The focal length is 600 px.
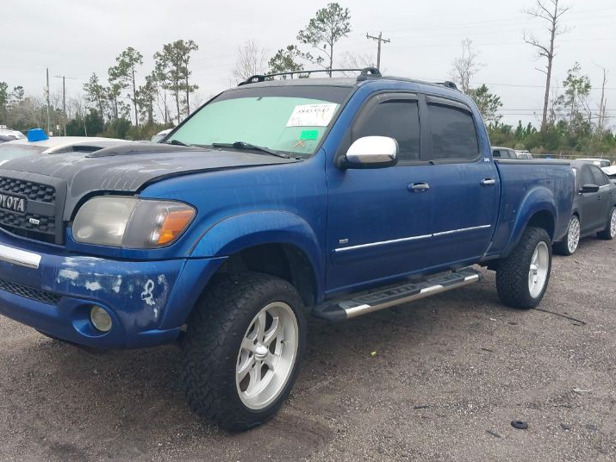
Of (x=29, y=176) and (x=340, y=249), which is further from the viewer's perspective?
(x=340, y=249)

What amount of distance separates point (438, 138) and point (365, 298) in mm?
1508

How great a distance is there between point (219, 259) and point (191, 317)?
0.35 m

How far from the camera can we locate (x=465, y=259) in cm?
498

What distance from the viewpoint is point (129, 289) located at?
2638 mm

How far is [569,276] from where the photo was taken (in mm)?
7836

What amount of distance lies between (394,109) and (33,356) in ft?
10.0

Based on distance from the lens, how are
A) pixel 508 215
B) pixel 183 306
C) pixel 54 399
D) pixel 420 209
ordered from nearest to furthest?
pixel 183 306 → pixel 54 399 → pixel 420 209 → pixel 508 215

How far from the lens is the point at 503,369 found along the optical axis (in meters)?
4.30

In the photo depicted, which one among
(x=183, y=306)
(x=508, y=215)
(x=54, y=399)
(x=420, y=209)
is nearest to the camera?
(x=183, y=306)

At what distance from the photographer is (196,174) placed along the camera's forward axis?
2994 mm

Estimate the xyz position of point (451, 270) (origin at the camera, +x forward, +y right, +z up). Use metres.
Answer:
(4.93, 1.17, -0.32)

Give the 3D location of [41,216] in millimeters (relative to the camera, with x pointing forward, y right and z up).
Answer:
(2935, -1319, 70)

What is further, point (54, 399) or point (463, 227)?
point (463, 227)

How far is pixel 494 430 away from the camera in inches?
132

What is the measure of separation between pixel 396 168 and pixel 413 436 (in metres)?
1.76

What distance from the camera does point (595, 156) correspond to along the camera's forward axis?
37.8m

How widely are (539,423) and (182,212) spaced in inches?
93.1

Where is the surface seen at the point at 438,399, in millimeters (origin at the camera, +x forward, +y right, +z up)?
(3728, 809, -1048)

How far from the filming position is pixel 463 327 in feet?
17.3

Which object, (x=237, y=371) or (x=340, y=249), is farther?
(x=340, y=249)

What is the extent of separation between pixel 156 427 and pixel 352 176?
1849 millimetres

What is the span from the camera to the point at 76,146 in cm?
649
